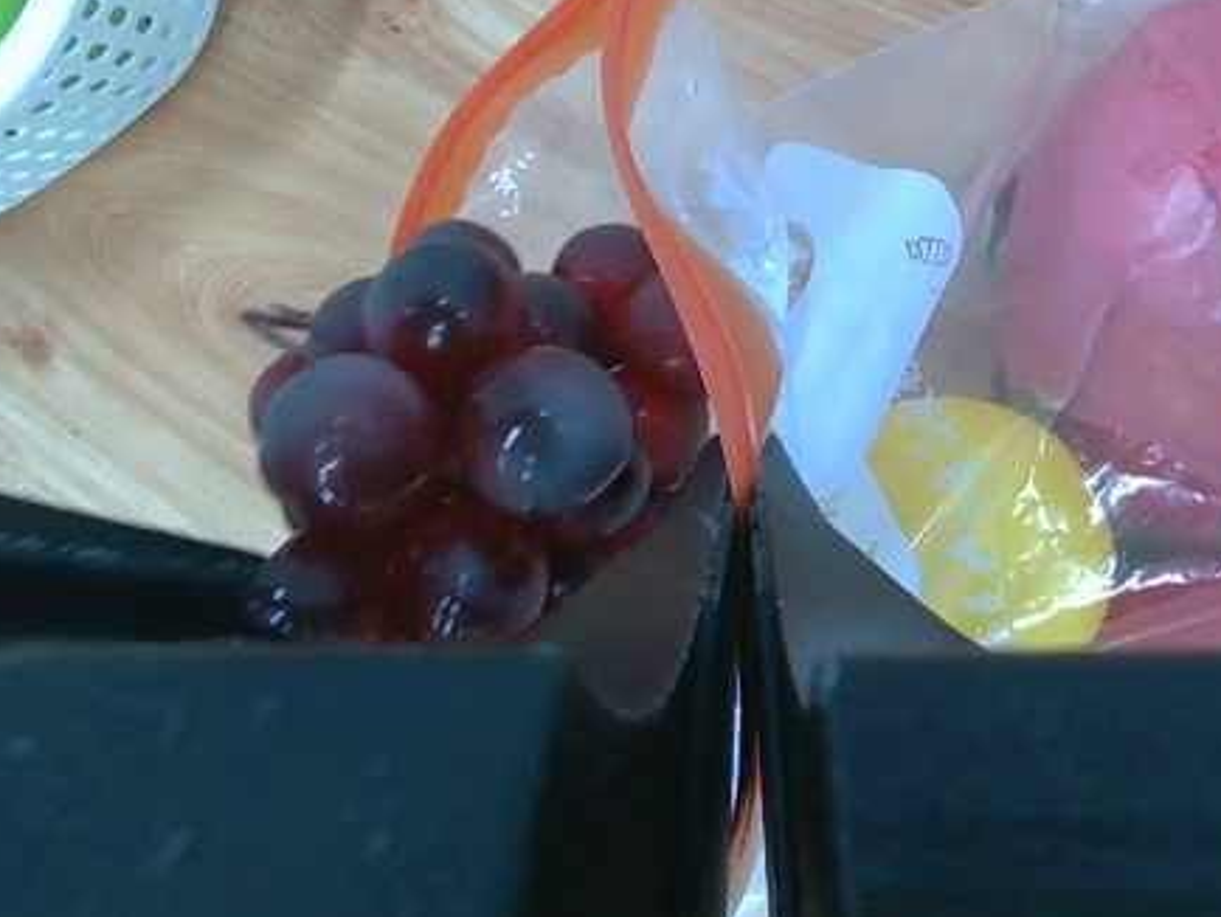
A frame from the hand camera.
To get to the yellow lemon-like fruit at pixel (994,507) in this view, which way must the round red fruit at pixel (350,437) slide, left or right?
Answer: right
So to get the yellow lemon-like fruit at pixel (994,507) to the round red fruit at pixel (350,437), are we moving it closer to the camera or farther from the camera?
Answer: closer
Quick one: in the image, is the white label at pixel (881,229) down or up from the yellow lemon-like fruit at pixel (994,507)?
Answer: up
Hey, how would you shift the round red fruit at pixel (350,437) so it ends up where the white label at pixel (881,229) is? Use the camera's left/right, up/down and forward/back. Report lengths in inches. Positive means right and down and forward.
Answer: [+2.5, -1.1, +2.1]
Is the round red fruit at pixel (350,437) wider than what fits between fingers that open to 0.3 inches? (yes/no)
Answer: yes
